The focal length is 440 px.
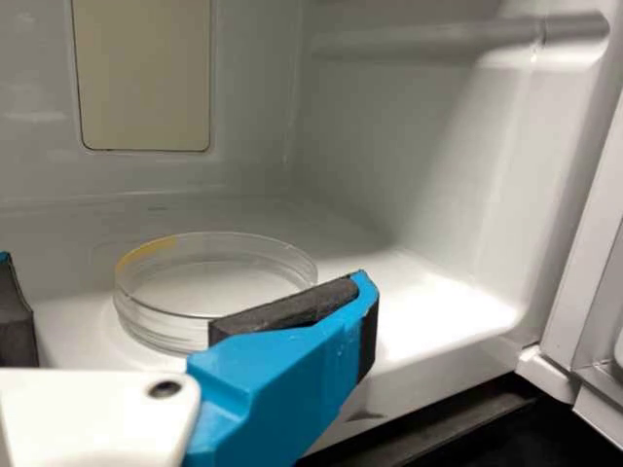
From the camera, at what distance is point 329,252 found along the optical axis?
319 mm

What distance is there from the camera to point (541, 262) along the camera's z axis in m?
0.235

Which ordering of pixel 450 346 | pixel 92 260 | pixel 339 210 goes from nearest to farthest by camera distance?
pixel 450 346 → pixel 92 260 → pixel 339 210

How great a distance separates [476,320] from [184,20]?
12.46 inches

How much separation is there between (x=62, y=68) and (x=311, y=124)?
209mm

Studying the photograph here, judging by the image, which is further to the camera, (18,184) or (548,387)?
(18,184)

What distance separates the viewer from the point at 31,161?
0.336 m

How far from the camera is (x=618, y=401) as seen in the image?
206 millimetres

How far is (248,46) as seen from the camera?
0.392 m

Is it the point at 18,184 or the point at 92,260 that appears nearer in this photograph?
the point at 92,260

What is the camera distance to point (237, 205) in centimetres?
40.0

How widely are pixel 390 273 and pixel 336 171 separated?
0.434 ft

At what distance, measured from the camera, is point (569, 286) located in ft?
0.753

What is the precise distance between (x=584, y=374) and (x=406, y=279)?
107 mm

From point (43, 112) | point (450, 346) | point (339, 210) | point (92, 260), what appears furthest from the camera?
point (339, 210)

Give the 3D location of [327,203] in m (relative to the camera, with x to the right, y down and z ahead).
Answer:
(0.018, -0.024, 0.407)

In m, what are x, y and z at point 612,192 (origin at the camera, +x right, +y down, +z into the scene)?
(0.142, -0.017, 0.205)

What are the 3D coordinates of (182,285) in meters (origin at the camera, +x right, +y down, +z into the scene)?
(-0.072, 0.032, 0.252)

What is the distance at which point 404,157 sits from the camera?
1.043 ft

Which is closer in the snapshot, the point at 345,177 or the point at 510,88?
the point at 510,88

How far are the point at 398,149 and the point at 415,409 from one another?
181 millimetres

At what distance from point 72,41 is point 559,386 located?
391mm

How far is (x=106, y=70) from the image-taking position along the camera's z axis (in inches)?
13.40
